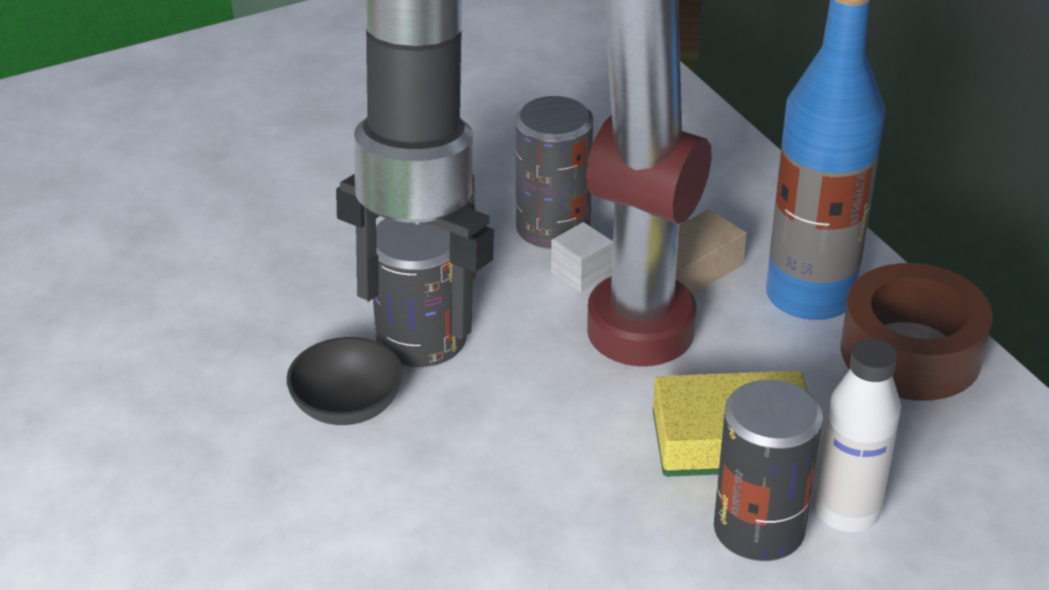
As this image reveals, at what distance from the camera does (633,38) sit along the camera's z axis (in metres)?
1.151

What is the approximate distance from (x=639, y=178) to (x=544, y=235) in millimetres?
224

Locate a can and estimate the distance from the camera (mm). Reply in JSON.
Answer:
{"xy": [551, 168], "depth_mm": 1410}

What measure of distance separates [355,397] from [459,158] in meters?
0.433

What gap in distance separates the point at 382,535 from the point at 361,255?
0.950 ft

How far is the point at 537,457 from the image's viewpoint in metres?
1.276

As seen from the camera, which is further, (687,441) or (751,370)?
(751,370)

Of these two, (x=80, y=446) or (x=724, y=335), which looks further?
(x=724, y=335)

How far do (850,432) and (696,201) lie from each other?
229 mm

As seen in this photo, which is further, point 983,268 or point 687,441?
point 983,268

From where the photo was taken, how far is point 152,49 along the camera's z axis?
1.729 metres

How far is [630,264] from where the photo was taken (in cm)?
130.8

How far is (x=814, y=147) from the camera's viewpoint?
50.86 inches

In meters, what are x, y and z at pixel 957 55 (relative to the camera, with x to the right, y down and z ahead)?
(0.431, -0.238, 1.674)

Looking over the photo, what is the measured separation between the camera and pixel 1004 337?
1.746m

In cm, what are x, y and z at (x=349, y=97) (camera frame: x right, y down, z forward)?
(-17.2, -19.5, 165.9)

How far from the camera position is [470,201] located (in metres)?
1.376

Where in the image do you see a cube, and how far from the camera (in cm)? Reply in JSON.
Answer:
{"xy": [582, 256], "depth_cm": 140.3}

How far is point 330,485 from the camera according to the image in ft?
4.115
